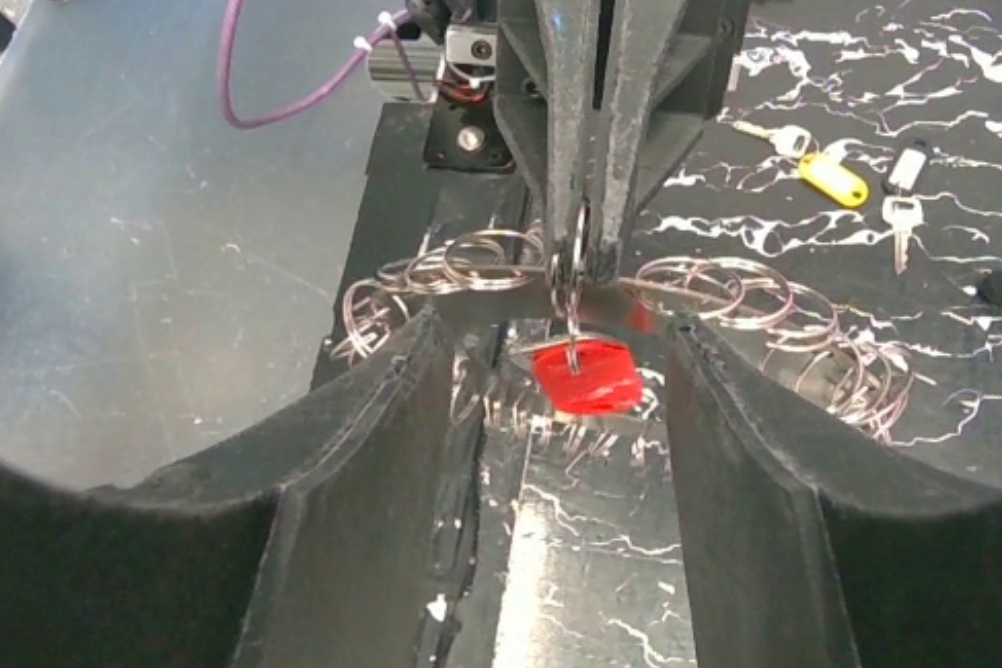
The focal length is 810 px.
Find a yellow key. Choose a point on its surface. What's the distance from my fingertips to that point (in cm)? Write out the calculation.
Where the fingertips would meet: at (556, 327), depth ~ 14.9 cm
Yellow key: at (826, 175), depth ~ 53.6 cm
Forward = object depth - fingertip depth = 53.6 - 14.9 = 38.7 cm
Right of the fingertips ~ 17.5 cm
Down from the fingertips ~ -4.9 cm
Straight-line distance = sqrt(forward**2 + right**2 + down**2) = sqrt(38.7**2 + 17.5**2 + (-4.9)**2) = 42.8 cm
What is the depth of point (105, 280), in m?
0.592
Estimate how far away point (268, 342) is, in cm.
54.9
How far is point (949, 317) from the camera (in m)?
0.487
